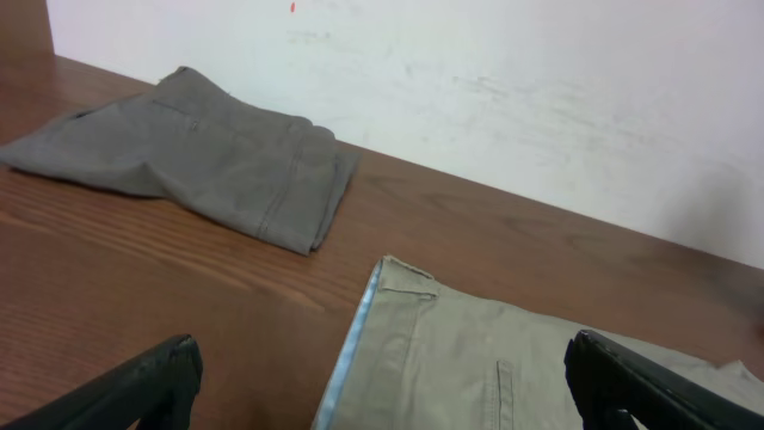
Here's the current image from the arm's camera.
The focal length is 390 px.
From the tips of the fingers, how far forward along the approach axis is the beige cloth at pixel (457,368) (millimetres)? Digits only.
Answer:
147
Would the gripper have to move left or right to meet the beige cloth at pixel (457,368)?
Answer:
right
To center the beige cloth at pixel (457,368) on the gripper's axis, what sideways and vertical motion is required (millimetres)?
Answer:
right: 57, then down: 166
